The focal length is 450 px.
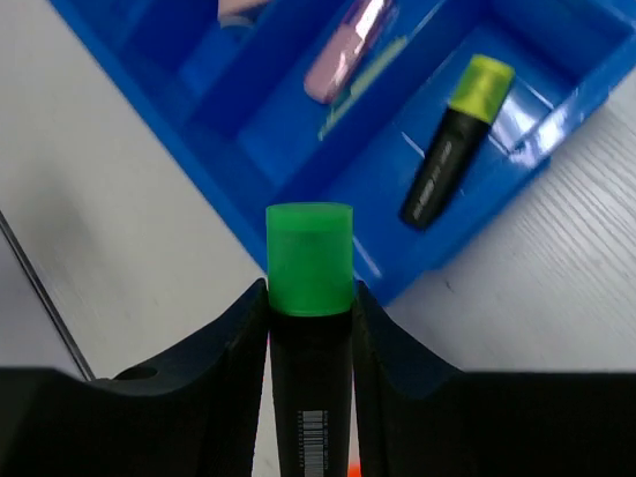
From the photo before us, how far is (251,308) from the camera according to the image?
0.383 feet

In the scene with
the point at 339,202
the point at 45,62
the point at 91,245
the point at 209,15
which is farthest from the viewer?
the point at 45,62

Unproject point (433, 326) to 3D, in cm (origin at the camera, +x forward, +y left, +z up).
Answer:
(28.4, -7.3, -5.6)

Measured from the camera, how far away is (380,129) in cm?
29.3

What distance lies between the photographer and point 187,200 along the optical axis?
1.206ft

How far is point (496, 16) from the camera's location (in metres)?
0.261

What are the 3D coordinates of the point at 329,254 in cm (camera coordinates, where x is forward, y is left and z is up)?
(12.7, -0.3, -0.5)

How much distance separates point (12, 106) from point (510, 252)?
0.491 metres

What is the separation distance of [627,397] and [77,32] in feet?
1.166

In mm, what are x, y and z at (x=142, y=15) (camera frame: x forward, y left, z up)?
(311, 120, 153)

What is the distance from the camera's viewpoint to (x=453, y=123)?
260 millimetres

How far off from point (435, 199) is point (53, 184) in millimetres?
366

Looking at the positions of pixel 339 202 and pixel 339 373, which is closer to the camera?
pixel 339 373

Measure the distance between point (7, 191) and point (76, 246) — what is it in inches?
4.62

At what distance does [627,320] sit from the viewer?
0.784ft

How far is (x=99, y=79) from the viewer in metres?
0.411

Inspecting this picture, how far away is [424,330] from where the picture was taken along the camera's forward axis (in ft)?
0.938

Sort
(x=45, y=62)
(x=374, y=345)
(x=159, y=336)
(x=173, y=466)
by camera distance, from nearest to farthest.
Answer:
(x=173, y=466) → (x=374, y=345) → (x=159, y=336) → (x=45, y=62)

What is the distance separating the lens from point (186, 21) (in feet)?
1.103

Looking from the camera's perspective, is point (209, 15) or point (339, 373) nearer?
point (339, 373)

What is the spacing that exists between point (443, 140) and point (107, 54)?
0.217 m

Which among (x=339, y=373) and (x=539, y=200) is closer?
(x=339, y=373)

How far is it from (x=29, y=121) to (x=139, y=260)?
0.200 metres
